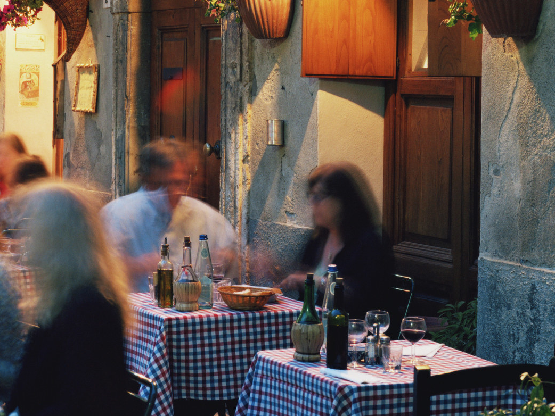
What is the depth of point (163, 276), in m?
5.371
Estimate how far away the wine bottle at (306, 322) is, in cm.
434.0
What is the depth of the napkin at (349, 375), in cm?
410.9
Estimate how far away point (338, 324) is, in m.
4.207
